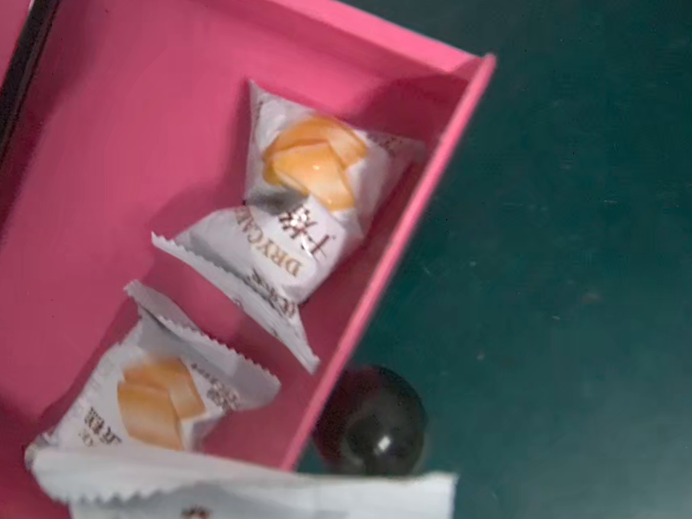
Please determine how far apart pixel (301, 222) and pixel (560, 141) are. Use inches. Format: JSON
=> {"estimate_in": 4.6}
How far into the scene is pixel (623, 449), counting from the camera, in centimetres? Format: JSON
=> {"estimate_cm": 20.3}
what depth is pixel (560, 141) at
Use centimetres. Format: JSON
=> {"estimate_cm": 21.5}
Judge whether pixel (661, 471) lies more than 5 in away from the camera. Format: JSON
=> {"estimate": true}
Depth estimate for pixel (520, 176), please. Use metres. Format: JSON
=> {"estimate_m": 0.217}
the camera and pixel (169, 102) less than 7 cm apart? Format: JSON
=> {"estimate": false}
